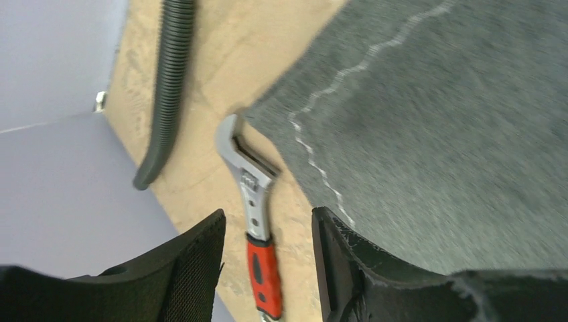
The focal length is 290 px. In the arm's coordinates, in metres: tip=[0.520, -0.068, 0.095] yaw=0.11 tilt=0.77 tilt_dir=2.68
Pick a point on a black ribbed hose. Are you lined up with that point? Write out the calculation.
Black ribbed hose: pixel (178, 17)
Where the gripper would land if lowered vertically: (342, 165)
Gap right in the image ~ -0.138 m
Gap up in the image ~ 0.093 m
Image right, in the arm's axes = (cos(yaw), sin(yaw)) = (cos(0.11), sin(0.11)) = (0.994, 0.110)
Image up, in the arm's axes = (-sin(yaw), cos(yaw)) = (-0.110, 0.994)
Move = gap right * image right + gap up * image up = -0.138 * (0.994, 0.110) + 0.093 * (-0.110, 0.994) = (-0.147, 0.077) m
Goal = tip + move = (0.520, -0.068) + (-0.147, 0.077) = (0.373, 0.009) m
Length of the move = sqrt((-0.147)**2 + 0.077**2) = 0.166 m
Lined up (within 0.02 m)? 0.166 >= 0.02, so no
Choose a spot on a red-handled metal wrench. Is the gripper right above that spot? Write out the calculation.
Red-handled metal wrench: pixel (255, 174)
Where the gripper would land if lowered vertically: (342, 165)
Gap right in the image ~ -0.070 m
Gap up in the image ~ -0.025 m
Image right, in the arm's axes = (cos(yaw), sin(yaw)) = (cos(0.11), sin(0.11)) = (0.994, 0.110)
Image up, in the arm's axes = (-sin(yaw), cos(yaw)) = (-0.110, 0.994)
Move = gap right * image right + gap up * image up = -0.070 * (0.994, 0.110) + (-0.025) * (-0.110, 0.994) = (-0.067, -0.033) m
Goal = tip + move = (0.520, -0.068) + (-0.067, -0.033) = (0.453, -0.101) m
Length of the move = sqrt((-0.067)**2 + (-0.033)**2) = 0.075 m
Lined up (within 0.02 m)? 0.075 >= 0.02, so no
